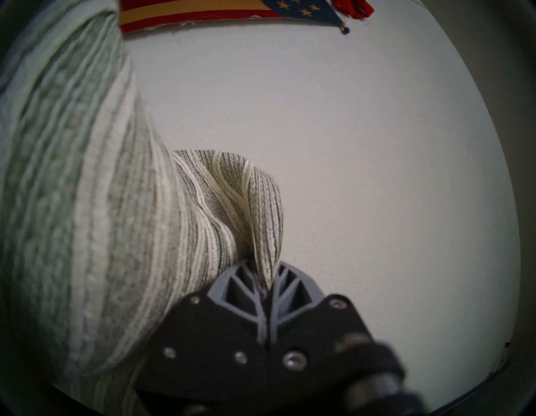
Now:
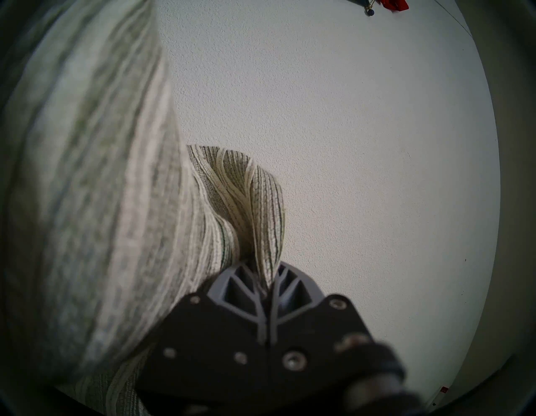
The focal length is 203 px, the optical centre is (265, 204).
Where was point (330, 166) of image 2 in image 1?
[366, 196]
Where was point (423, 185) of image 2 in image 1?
[444, 176]
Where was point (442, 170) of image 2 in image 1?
[453, 154]
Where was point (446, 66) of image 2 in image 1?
[421, 53]
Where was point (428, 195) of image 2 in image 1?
[450, 183]
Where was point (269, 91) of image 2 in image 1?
[292, 147]
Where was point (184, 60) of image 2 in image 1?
[205, 145]
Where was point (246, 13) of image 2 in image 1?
[244, 75]
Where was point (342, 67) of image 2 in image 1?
[343, 97]
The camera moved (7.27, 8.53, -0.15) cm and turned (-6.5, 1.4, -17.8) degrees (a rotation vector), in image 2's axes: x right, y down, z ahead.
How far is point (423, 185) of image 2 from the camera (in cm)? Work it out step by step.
Match in image 1: (444, 176)
Lens distortion: too large to triangulate
Depth ≈ 58.6 cm
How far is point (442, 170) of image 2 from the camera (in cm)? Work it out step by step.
Match in image 1: (453, 154)
Lens distortion: too large to triangulate
Depth ≈ 63.2 cm
